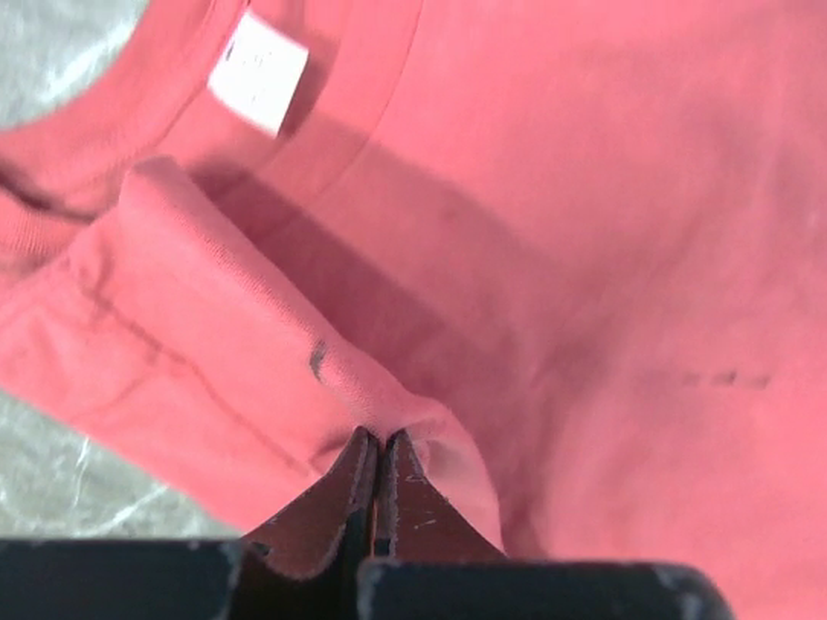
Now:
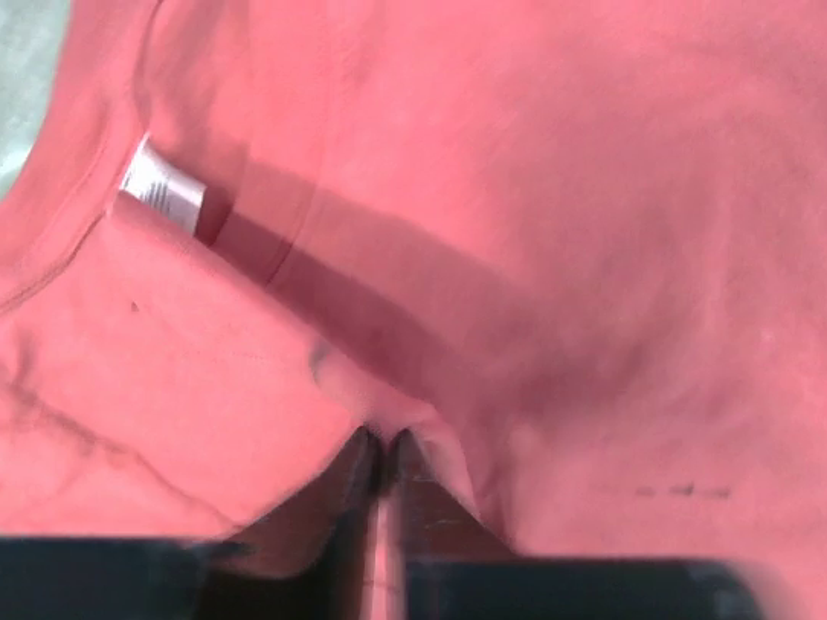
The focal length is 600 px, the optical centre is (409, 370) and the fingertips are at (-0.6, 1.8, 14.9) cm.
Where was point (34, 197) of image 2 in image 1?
[137, 69]
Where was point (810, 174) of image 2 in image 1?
out of view
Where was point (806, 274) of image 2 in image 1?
out of view
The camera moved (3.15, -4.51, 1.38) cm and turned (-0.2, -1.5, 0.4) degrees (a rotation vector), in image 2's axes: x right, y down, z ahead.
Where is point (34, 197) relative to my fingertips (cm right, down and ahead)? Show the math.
Same point in image 1: (137, 69)
Lens distortion: small
With the camera's turn undone = (137, 69) rotated by (0.2, 1.5, -0.4) degrees = (153, 72)
Parallax in y = 72 - 197 = -125 px
Pixels from centre = 72 - 370 = -298 px
Depth = (focal length * move down - pixels from centre * move ahead) / parallax = (600 * (-4.51) - (-298) * 1.38) / (-125) = (-2706 - (-411.24)) / (-125) = -2294.76 / (-125) = 18.4 cm
Right of the camera ≈ -11.7 cm
Down from the camera ≈ -5.4 cm
Offset = (right, down, depth) - fingertips = (-11.7, -5.4, 18.4) - (-0.6, 1.8, 14.9) = (-11.1, -7.2, 3.5) cm
Between the fingers? no
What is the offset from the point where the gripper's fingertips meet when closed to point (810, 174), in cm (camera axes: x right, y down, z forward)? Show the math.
Same point in image 1: out of view, so can't triangulate
Estimated depth ≈ 17.1 cm
Right of the camera ≈ 11.6 cm
Down from the camera ≈ -5.7 cm
Offset = (right, down, depth) - fingertips = (11.6, -5.7, 17.1) - (-0.6, 1.8, 14.9) = (12.2, -7.5, 2.2) cm
Between the fingers? no
